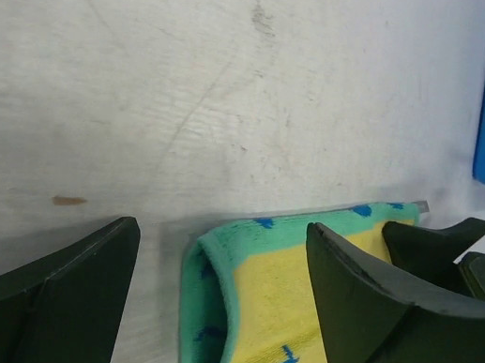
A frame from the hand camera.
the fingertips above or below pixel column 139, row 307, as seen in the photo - Above.
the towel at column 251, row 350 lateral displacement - 1.6cm right.
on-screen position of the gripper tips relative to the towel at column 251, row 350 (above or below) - Above.
